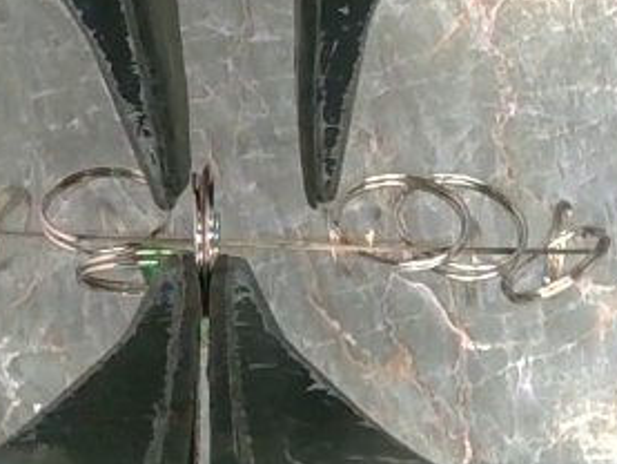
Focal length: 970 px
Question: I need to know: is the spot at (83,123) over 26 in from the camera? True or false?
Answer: False

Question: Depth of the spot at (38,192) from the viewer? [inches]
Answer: About 15.7 in.

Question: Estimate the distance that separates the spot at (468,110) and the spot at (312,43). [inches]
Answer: Looks like 10.4 in.

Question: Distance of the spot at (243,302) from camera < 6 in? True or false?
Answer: True

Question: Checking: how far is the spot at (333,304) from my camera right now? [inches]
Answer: 15.3 in from the camera.

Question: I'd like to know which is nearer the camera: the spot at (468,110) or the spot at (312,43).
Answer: The spot at (312,43) is closer.

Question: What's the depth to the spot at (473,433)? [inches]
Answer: That's 15.2 in.

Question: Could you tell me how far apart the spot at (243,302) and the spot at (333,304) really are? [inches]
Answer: roughly 10.5 in

